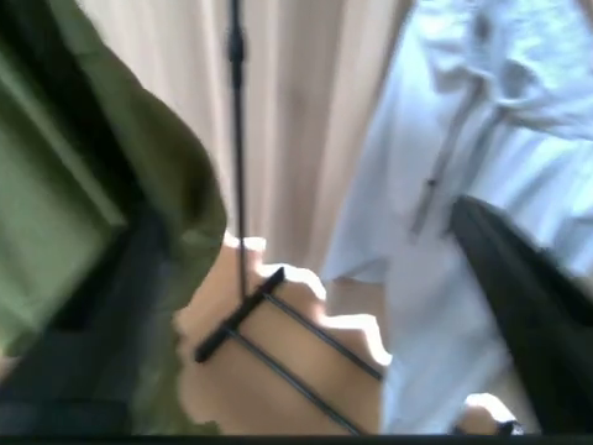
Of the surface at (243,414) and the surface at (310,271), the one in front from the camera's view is the surface at (243,414).
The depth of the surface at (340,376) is one thousand sixty-four millimetres.
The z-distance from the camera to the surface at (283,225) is one thousand one hundred thirty-one millimetres.
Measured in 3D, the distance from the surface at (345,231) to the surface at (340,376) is four hundred forty-four millimetres.
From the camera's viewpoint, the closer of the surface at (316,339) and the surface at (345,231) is the surface at (345,231).
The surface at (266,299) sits one thousand two hundred nine millimetres from the camera.
